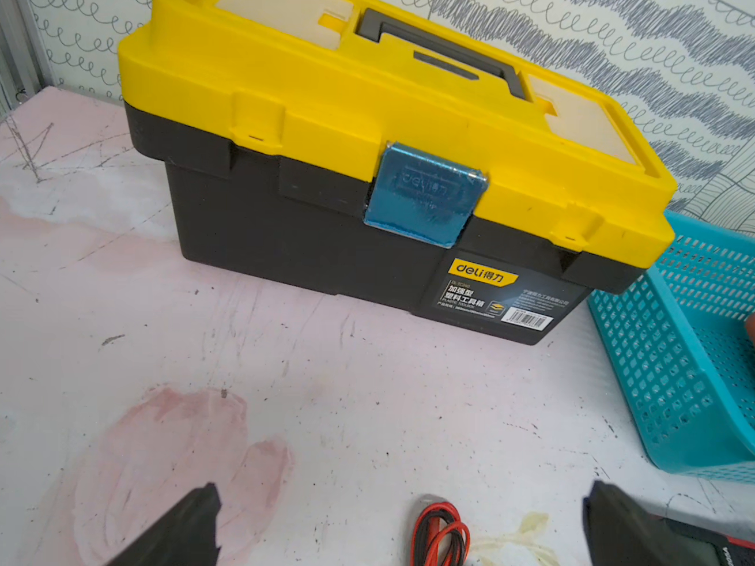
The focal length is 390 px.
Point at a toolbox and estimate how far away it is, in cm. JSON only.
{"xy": [386, 165], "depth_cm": 22.8}
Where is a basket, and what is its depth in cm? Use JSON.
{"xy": [717, 430], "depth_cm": 27.5}
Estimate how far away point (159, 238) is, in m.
0.328
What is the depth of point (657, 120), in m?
0.457
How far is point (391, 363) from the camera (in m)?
0.321
